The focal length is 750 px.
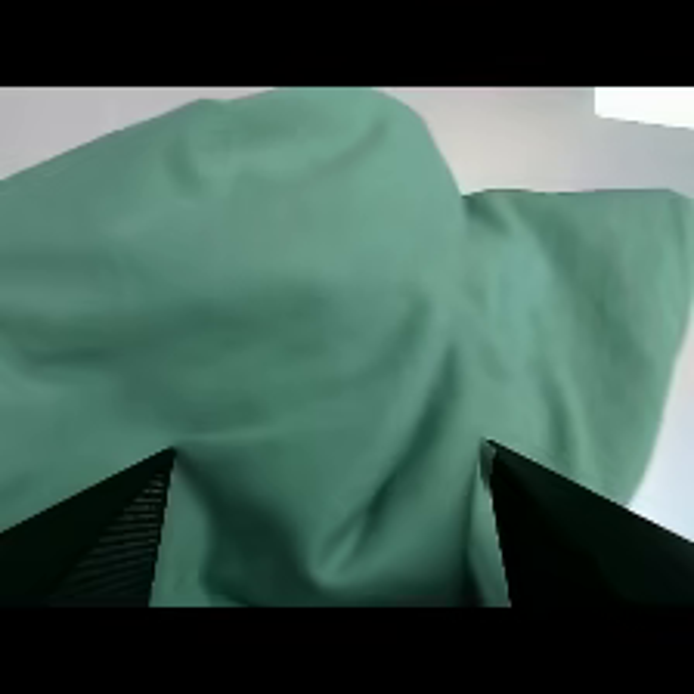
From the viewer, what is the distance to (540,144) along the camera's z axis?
1.076ft

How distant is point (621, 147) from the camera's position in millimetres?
326

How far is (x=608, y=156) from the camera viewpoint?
32.4 cm

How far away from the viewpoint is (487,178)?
32.0cm

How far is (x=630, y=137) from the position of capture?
32.8cm
